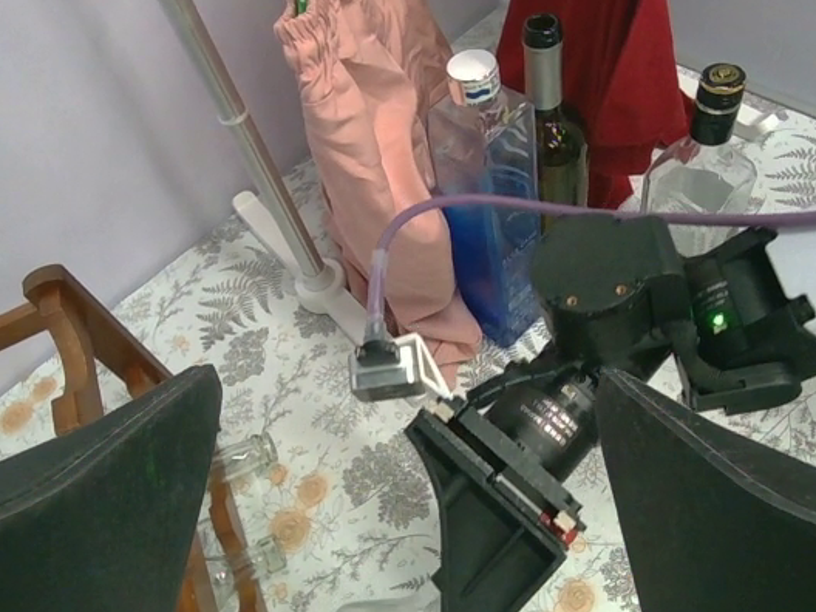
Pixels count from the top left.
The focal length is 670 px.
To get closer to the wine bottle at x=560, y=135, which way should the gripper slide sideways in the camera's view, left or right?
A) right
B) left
A

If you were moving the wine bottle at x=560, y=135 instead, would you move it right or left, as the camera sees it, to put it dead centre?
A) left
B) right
A

